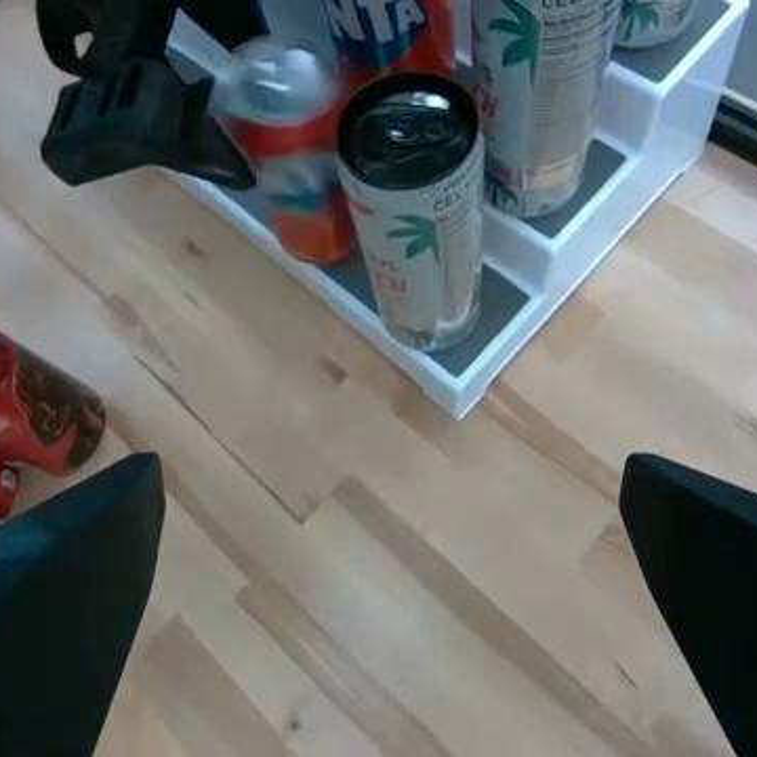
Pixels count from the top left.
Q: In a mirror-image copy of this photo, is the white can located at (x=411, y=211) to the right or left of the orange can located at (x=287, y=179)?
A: left
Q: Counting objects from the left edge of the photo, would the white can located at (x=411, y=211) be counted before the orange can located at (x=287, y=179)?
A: no
